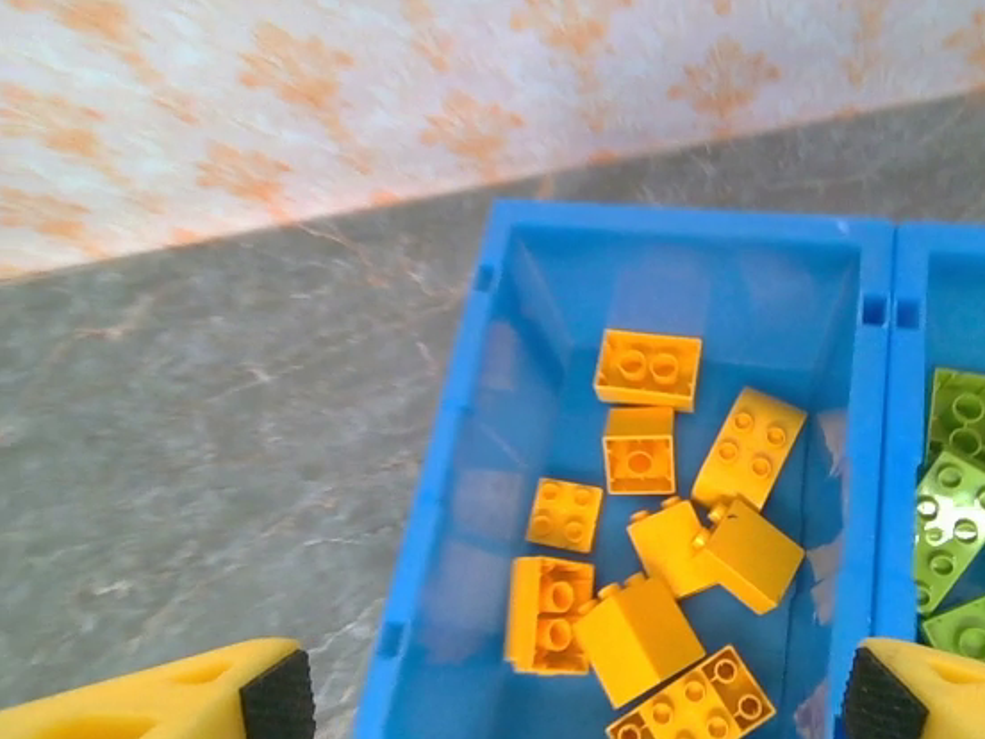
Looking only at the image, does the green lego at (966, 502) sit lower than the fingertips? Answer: no
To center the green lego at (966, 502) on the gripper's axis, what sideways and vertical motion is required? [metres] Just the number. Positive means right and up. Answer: 0.153, -0.079
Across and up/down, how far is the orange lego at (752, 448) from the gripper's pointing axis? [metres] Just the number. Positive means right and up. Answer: 0.081, -0.084
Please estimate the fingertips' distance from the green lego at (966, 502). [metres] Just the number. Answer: 0.235
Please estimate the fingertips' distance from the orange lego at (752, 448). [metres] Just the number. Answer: 0.242
